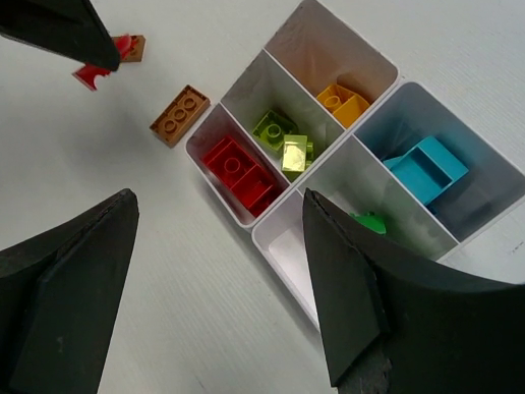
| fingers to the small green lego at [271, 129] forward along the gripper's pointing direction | 18 cm. |
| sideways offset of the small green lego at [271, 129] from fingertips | Right 4 cm. |
